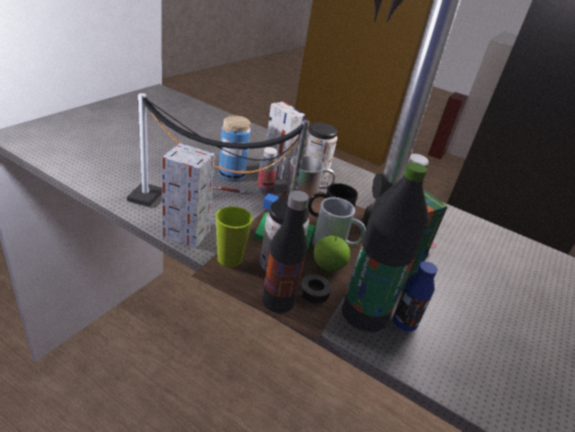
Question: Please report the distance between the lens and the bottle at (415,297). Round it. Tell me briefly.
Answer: Depth: 78 centimeters.

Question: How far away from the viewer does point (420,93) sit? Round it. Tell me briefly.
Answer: Maybe 90 centimeters.

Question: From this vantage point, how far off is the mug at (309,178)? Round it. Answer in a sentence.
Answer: The camera is 109 centimeters from the mug at (309,178).

